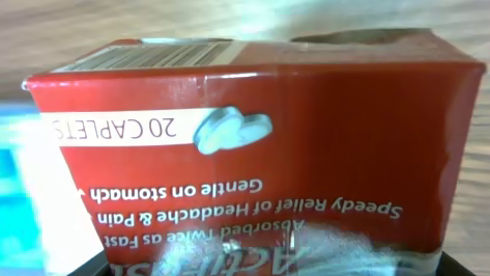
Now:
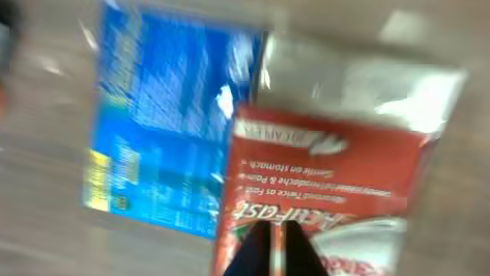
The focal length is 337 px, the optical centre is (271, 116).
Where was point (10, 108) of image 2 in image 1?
out of view
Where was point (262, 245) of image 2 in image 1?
on the gripper
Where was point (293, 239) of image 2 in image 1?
on the gripper
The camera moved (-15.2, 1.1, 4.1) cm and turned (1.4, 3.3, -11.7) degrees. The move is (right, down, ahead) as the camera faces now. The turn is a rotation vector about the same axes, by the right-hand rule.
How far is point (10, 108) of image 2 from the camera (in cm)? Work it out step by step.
In image 1: out of view, so can't triangulate
Estimated depth ~ 21.9 cm
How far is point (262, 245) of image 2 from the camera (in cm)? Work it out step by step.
In image 1: it moves with the camera, so can't triangulate
Estimated depth ~ 7.7 cm
